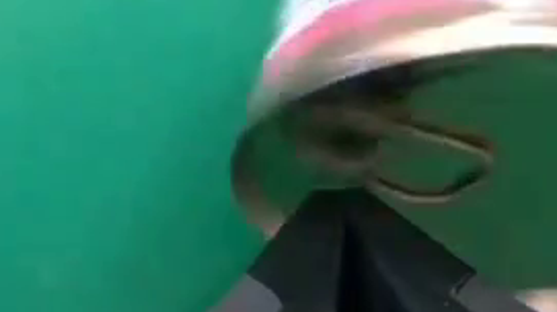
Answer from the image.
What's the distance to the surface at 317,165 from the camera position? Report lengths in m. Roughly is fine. 0.10 m
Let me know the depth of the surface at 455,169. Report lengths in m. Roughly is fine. 0.10 m
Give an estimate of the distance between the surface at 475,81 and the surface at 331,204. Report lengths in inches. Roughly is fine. 1 in
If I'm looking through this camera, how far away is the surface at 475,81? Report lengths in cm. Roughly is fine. 8 cm
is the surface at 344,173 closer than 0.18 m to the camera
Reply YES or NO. YES
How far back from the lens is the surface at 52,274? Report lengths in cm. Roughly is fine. 13 cm
